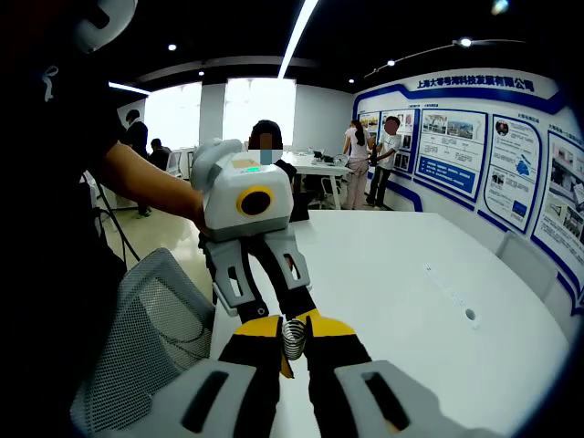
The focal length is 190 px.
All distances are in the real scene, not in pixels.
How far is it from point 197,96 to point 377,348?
5.38 meters

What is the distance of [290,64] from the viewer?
9.573ft

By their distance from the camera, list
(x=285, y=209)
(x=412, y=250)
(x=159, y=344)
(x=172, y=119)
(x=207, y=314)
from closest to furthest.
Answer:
(x=285, y=209)
(x=159, y=344)
(x=207, y=314)
(x=412, y=250)
(x=172, y=119)

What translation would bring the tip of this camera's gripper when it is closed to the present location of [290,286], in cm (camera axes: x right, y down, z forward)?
(-0.8, -1.3, 2.7)

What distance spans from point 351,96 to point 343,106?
1.351ft

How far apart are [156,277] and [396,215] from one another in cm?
99.4

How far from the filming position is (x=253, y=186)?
0.431 ft

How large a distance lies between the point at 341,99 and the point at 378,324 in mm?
5199

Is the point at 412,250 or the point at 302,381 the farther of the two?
the point at 412,250

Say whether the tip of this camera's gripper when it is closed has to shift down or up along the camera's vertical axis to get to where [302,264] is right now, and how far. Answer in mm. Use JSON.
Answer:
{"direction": "up", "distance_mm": 28}

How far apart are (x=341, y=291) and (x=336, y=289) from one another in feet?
0.04

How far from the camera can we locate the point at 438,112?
1.74 m

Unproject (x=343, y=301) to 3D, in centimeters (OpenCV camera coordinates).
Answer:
(10.4, 16.4, 38.8)

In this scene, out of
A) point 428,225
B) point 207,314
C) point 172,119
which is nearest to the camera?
point 207,314

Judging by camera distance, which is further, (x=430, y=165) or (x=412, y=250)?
(x=430, y=165)

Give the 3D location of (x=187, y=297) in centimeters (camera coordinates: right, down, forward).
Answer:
(-19.7, 13.1, 29.5)

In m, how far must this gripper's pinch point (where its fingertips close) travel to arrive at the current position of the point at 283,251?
0.06

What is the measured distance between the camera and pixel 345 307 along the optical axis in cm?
37.1

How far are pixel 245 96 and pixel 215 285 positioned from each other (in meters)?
4.96

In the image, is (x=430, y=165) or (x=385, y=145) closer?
(x=430, y=165)

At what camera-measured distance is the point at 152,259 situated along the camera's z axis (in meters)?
0.24

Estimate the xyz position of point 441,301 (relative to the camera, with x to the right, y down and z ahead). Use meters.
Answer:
(0.377, 0.195, 0.365)

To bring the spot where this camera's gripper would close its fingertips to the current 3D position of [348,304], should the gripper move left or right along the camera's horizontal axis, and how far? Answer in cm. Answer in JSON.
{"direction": "right", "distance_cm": 10.9}

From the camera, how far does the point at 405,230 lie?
2.445 ft

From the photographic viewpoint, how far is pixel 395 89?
8.196 feet

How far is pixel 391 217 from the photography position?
2.844 feet

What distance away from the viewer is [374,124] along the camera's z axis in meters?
3.40
